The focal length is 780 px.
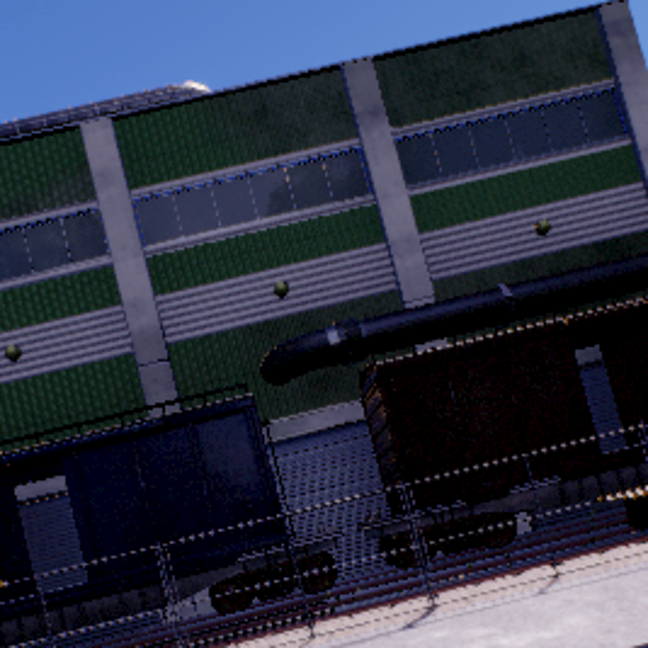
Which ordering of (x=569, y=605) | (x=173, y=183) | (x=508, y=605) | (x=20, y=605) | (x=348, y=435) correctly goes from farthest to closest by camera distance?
(x=173, y=183)
(x=348, y=435)
(x=20, y=605)
(x=508, y=605)
(x=569, y=605)

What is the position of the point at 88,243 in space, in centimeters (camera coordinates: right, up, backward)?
(-705, 221, -2376)

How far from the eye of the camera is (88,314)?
23.0 m

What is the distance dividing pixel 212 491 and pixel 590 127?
16749mm

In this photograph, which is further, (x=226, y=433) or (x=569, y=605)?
(x=226, y=433)

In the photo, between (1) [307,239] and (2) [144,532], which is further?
(1) [307,239]

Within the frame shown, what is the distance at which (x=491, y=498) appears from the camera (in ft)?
56.6

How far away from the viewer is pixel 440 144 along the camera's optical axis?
2540 cm

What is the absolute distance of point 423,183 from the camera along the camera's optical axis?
24871 mm

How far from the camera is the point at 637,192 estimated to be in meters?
25.3

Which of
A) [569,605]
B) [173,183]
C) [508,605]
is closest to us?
[569,605]

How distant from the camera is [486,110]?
2566 cm

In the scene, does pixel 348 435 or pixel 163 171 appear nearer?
pixel 348 435

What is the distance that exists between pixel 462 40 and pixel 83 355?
14858 mm

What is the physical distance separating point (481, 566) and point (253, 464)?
17.8 ft

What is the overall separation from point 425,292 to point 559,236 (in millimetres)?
4456

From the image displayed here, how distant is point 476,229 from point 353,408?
6.59 meters

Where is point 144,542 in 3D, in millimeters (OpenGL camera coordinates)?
(-4007, -4837, -16437)

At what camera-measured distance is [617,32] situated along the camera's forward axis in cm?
2641

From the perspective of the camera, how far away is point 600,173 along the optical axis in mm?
25366

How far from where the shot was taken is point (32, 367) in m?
22.5

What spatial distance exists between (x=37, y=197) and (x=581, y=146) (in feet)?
53.7

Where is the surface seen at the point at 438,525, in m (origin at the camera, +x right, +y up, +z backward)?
(2.51, -4.50, -16.83)
